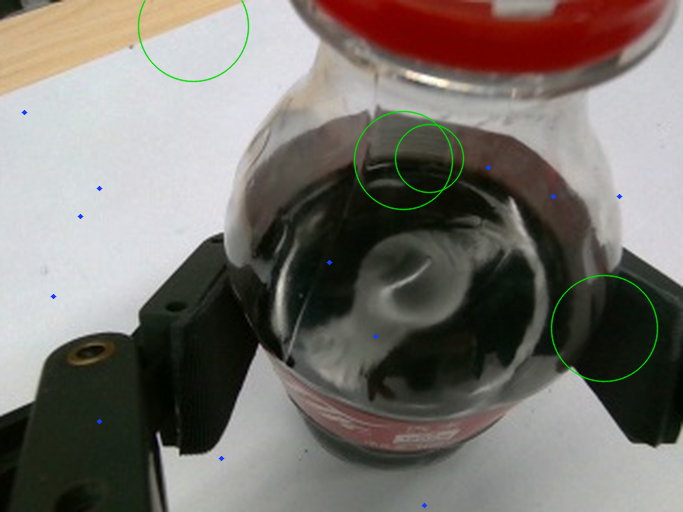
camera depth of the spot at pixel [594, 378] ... 9.2 cm
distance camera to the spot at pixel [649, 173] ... 20.2 cm
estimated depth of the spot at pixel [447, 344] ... 6.8 cm
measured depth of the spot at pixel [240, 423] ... 15.8 cm
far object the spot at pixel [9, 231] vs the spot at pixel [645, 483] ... the spot at pixel [9, 231]
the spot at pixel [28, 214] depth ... 20.3 cm
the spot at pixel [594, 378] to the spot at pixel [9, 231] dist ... 21.9 cm
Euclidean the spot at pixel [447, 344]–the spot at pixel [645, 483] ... 12.7 cm
